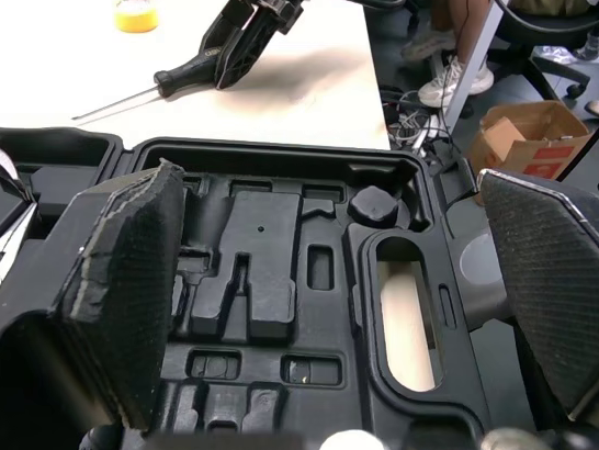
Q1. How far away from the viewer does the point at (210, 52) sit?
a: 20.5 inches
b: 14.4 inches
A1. b

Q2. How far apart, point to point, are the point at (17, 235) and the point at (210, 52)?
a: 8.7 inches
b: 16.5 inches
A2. a

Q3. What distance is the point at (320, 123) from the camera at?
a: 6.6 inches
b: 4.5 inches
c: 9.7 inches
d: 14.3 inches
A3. d

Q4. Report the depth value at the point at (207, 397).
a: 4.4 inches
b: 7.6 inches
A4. b

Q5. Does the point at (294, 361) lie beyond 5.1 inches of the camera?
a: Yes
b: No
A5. a

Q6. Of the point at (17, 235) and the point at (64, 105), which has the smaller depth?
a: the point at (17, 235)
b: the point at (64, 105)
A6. a

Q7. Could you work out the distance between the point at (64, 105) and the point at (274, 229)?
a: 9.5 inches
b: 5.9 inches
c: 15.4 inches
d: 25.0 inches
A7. a

